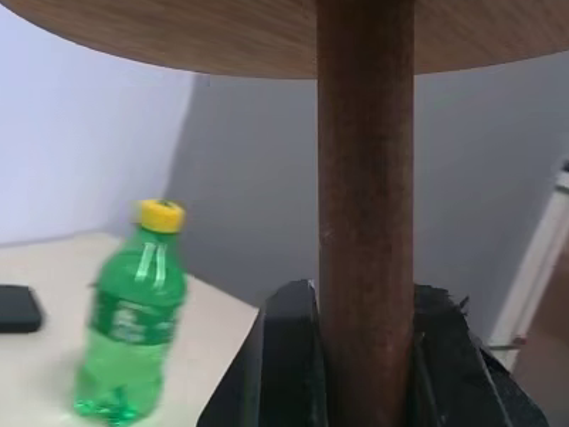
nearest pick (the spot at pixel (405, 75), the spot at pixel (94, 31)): The spot at pixel (405, 75).
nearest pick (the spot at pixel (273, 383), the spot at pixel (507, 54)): The spot at pixel (273, 383).
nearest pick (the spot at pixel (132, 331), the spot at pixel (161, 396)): The spot at pixel (132, 331).
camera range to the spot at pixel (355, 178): 2.9 inches.
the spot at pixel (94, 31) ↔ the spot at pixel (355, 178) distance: 2.4 inches.
